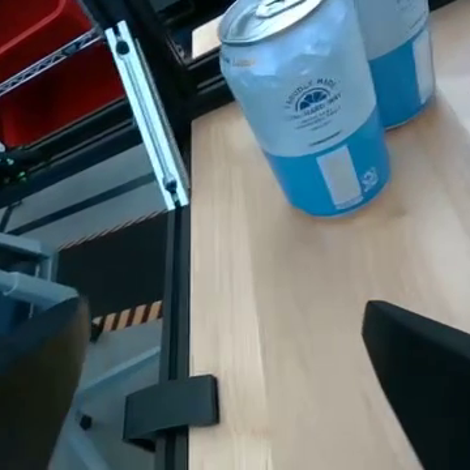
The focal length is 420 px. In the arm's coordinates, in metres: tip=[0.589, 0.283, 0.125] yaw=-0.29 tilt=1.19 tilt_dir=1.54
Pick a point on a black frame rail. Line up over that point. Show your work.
Black frame rail: at (178, 274)
Spot straight below the gripper: (353, 439)
Error right in the picture ≈ -0.087 m
Error up in the picture ≈ 0.120 m
Picture right, in the arm's axes = (cos(yaw), sin(yaw)) = (cos(-0.29), sin(-0.29)) = (0.958, -0.286)
Picture up, in the arm's axes = (-sin(yaw), cos(yaw)) = (0.286, 0.958)
Move = error right × picture right + error up × picture up = -0.087 × (0.958, -0.286) + 0.120 × (0.286, 0.958) = (-0.049, 0.140) m
Goal = tip + move = (0.589, 0.283) + (-0.049, 0.140) = (0.540, 0.423) m
Length of the move = √((-0.049)² + 0.140²) = 0.148 m
Lined up already (within 0.02 m)? 0.148 ≥ 0.02, so no
